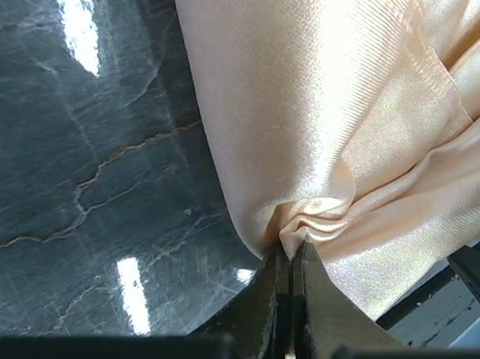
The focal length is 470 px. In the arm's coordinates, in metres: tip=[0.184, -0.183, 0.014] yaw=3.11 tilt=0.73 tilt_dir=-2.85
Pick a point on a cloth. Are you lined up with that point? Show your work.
Cloth: pixel (423, 104)
Spot straight below the gripper: (271, 234)
Offset right in the picture ≈ 0.068 m
Offset up in the picture ≈ 0.026 m
Picture right, in the arm's axes = (cos(yaw), sin(yaw)) = (cos(3.11), sin(3.11)) = (-1.000, 0.032)
Picture up, in the arm's axes = (-sin(yaw), cos(yaw)) = (-0.032, -1.000)
Move = offset right × picture right + offset up × picture up = 0.068 × (-1.000, 0.032) + 0.026 × (-0.032, -1.000) = (-0.069, -0.024) m
New position = tip + move = (0.184, -0.183) + (-0.069, -0.024) = (0.115, -0.207) m
Distance to move = √((-0.069)² + (-0.024)²) = 0.073 m
Lined up (within 0.02 m)? 0.073 ≥ 0.02, so no
